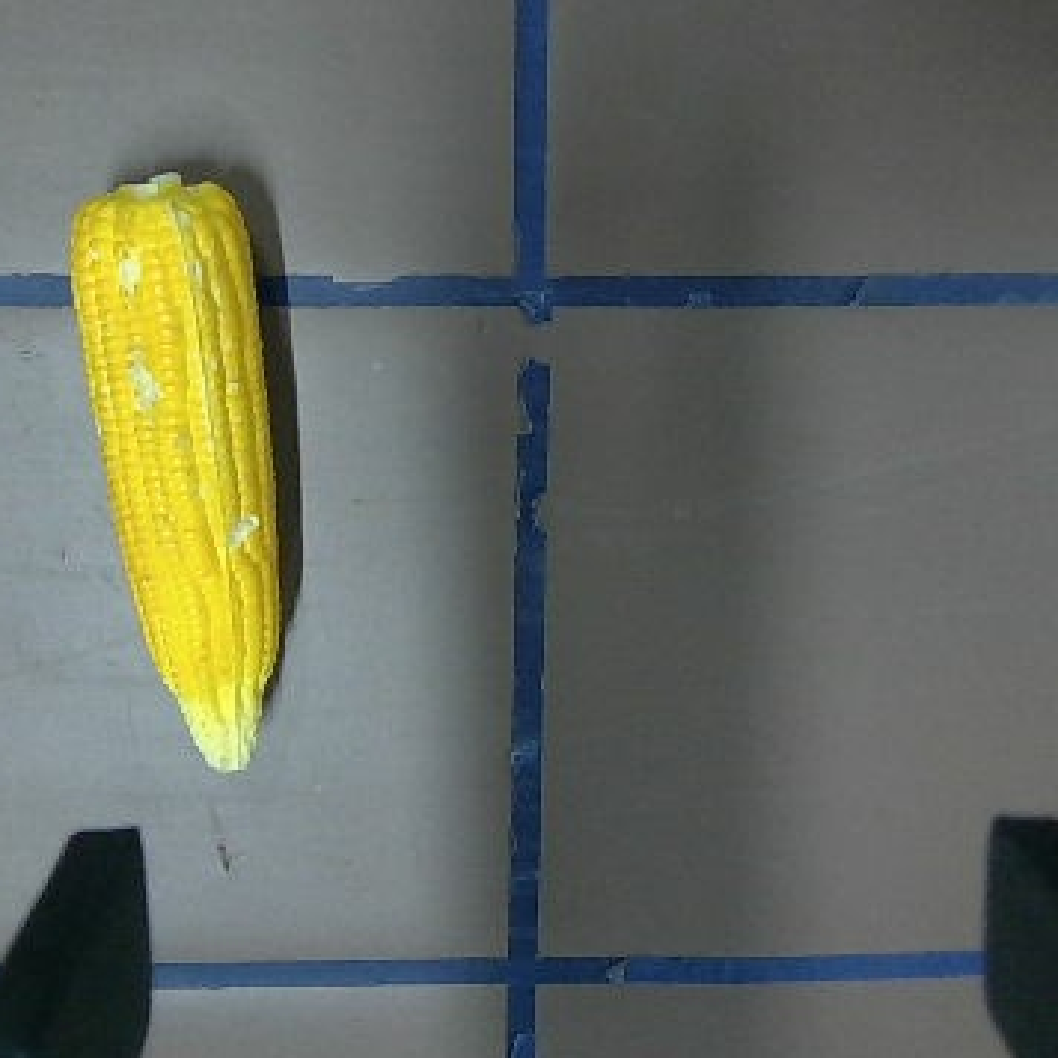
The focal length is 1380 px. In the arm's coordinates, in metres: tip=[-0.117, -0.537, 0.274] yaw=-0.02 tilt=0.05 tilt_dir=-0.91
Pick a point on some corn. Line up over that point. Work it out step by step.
Corn: at (158, 251)
Going straight down, the gripper lands at: (464, 408)
Error right in the image ≈ -0.084 m
Error up in the image ≈ 0.055 m
Image right, in the arm's axes = (cos(yaw), sin(yaw)) = (cos(-0.02), sin(-0.02)) = (1.000, -0.020)
Image up, in the arm's axes = (-sin(yaw), cos(yaw)) = (0.020, 1.000)
Move = error right × image right + error up × image up = -0.084 × (1.000, -0.020) + 0.055 × (0.020, 1.000) = (-0.083, 0.057) m
Target = tip + move = (-0.117, -0.537) + (-0.083, 0.057) = (-0.200, -0.480) m
Length of the move = √((-0.083)² + 0.057²) = 0.101 m
Lined up to begin with (within 0.02 m)? 0.101 ≥ 0.02, so no
